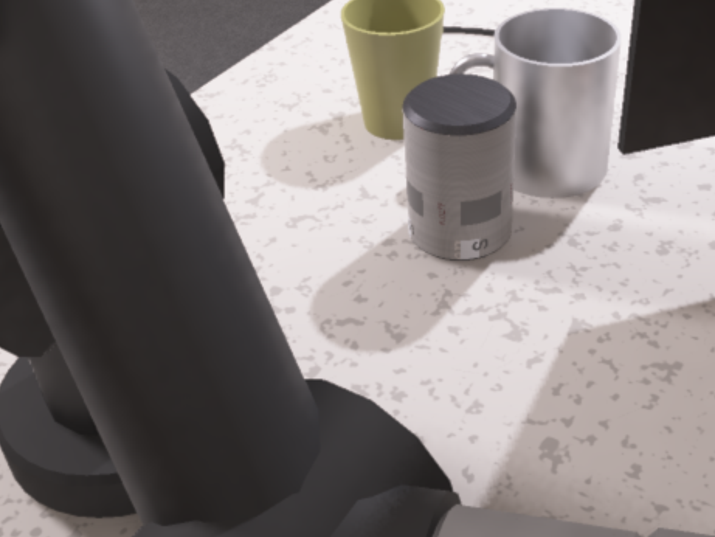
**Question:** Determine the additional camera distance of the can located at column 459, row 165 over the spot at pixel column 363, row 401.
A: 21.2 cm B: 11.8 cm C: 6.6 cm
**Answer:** A

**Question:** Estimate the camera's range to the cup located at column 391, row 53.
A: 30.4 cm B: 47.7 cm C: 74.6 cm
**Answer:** C

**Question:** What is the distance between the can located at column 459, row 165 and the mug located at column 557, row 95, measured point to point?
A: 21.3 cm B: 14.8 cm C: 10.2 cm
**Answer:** C

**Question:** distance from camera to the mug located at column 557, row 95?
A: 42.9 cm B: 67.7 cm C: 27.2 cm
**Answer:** B

